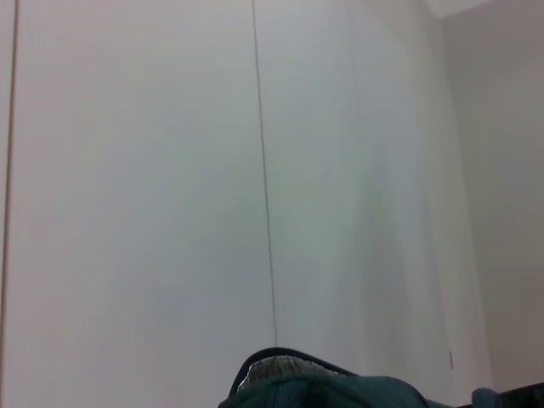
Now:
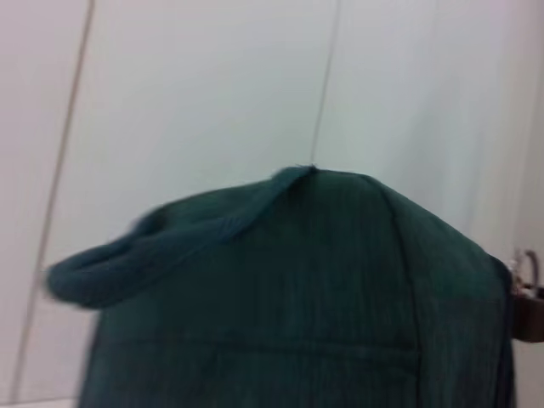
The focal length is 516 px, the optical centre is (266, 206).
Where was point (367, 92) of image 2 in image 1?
[308, 185]
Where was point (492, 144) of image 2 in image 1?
[434, 197]
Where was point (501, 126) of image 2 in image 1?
[437, 178]
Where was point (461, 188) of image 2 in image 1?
[420, 248]
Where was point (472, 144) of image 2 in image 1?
[417, 204]
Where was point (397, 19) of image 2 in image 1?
[317, 111]
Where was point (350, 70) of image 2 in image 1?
[287, 170]
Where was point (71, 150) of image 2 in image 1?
[11, 350]
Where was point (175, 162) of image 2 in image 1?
[131, 321]
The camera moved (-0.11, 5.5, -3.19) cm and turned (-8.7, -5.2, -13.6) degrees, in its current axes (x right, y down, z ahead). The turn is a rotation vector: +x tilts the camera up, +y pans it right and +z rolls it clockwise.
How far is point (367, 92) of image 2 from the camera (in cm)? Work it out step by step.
In image 1: (308, 185)
Lens distortion: small
Corrected for the turn = (308, 185) rotated by (8.7, 5.2, 13.6) degrees = (370, 122)
Disparity in y = 122 - 92 = 30 px
Pixels from centre = 122 - 206 = -84 px
Depth = (focal length × move down - pixels from centre × move ahead) / disparity = (516 × 5.5 - (-84) × (-3.19)) / 30 = (2838 - 267.96) / 30 = 2570.04 / 30 = 85.7 cm
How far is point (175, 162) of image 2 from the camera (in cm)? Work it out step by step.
In image 1: (131, 321)
Lens distortion: small
Corrected for the turn = (131, 321) rotated by (8.7, 5.2, 13.6) degrees = (168, 212)
Disparity in y = 212 - 162 = 50 px
Pixels from centre = 212 - 206 = 6 px
Depth = (focal length × move down - pixels from centre × move ahead) / disparity = (516 × 5.5 - 6 × (-3.19)) / 50 = (2838 - (-19.14)) / 50 = 2857.14 / 50 = 57.1 cm
